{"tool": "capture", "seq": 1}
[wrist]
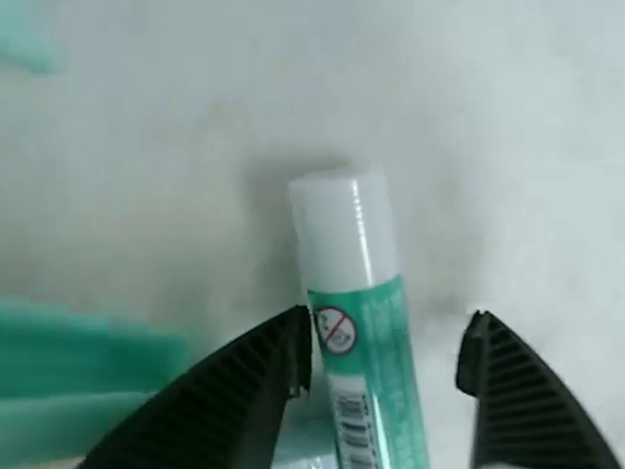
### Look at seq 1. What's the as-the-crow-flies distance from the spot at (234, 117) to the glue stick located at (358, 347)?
67 millimeters

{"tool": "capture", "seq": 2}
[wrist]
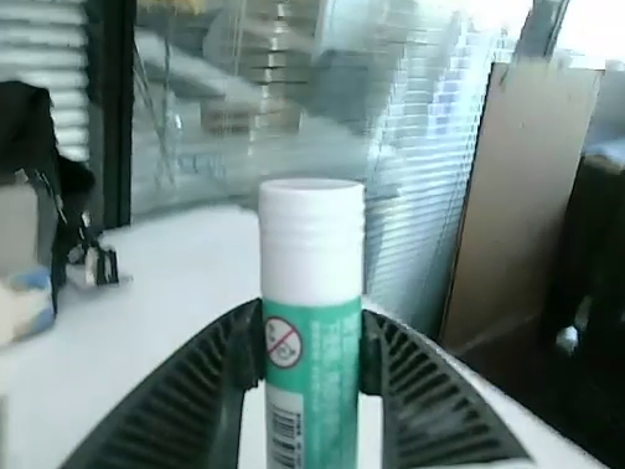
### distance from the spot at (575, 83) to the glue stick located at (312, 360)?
1316 millimeters

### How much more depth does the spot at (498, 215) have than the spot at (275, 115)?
393 millimeters

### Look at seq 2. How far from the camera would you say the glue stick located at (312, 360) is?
126 millimeters

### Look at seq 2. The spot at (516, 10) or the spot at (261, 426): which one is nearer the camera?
The spot at (261, 426)

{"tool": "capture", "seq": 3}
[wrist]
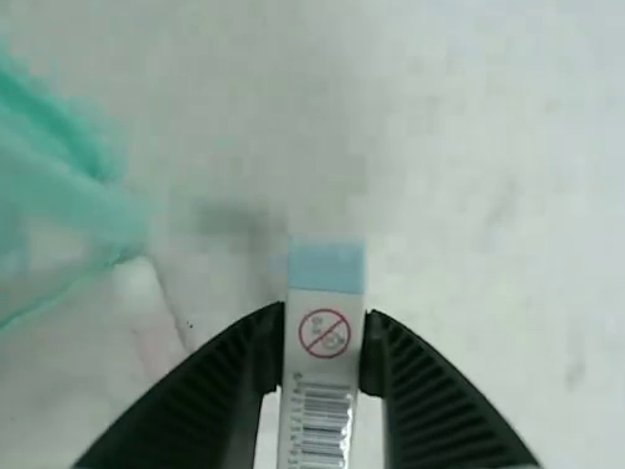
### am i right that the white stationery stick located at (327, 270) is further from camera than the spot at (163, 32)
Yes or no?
No

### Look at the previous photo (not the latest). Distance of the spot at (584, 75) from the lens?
1248 millimeters

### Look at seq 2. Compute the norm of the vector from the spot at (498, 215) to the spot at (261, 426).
924 millimeters

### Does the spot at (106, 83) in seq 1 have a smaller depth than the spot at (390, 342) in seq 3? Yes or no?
No

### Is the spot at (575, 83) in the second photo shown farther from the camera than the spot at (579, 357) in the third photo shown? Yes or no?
Yes

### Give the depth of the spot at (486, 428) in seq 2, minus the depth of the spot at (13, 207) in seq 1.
-61 millimeters

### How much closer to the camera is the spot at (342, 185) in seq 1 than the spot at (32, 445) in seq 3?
42 millimeters

